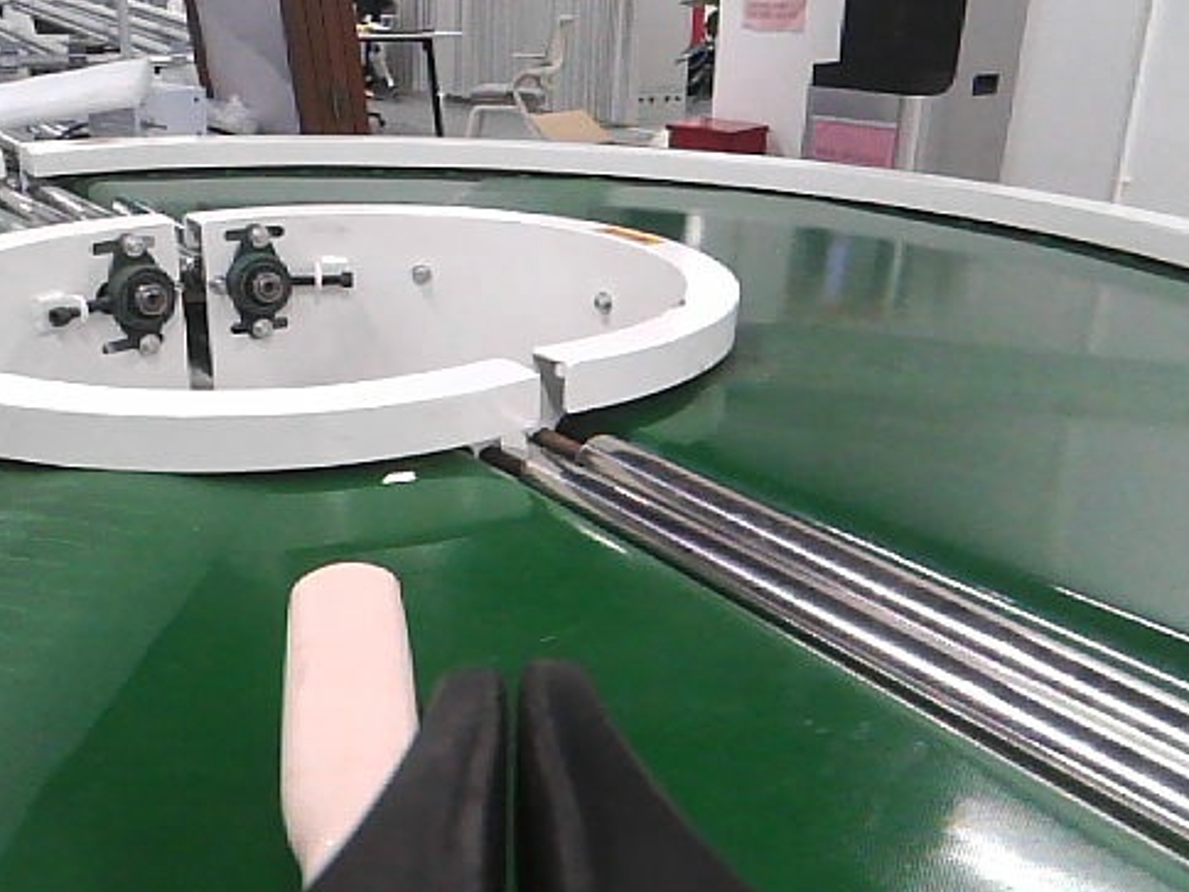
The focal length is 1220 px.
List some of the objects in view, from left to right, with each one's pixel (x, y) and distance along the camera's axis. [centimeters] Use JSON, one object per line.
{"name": "black round valve", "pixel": [141, 298], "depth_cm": 106.6}
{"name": "black round valve", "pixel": [259, 286], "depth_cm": 114.0}
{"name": "pink cylindrical object", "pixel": [350, 711], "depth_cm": 35.0}

